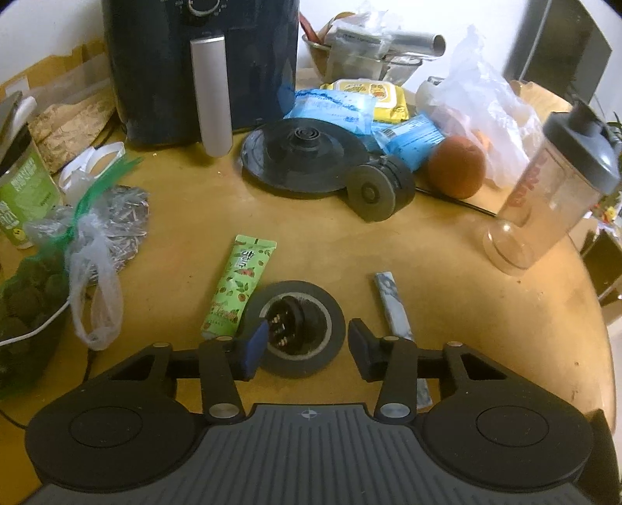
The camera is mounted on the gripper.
**The green printed tube at (238, 292) is how far from the camera?**
By my estimate, the green printed tube at (238, 292) is 0.196 meters from the camera.

**Work out how far the spot at pixel (125, 224) is from the green printed tube at (238, 292).**
The green printed tube at (238, 292) lies at a distance from the spot at pixel (125, 224) of about 0.127 meters.

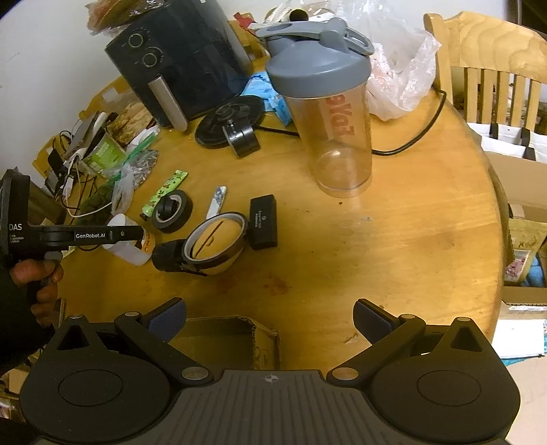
**The small black box at (262, 221) is how far from the camera?**
By my estimate, the small black box at (262, 221) is 0.308 meters from the camera.

**Work out how far the round wooden tabletop at (410, 240) is from the black air fryer at (174, 65).**
The black air fryer at (174, 65) lies at a distance from the round wooden tabletop at (410, 240) of about 0.511 meters.

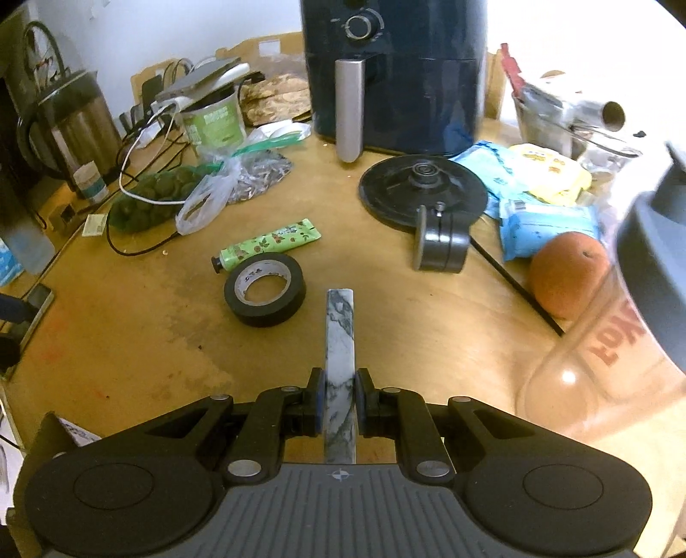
**The black disc at (422, 189) is how far from the camera?**
By my estimate, the black disc at (422, 189) is 0.326 meters from the camera.

**Work out how far the green tube at (268, 247) is from the caster wheel at (442, 243).**
The caster wheel at (442, 243) lies at a distance from the green tube at (268, 247) of about 0.162 meters.

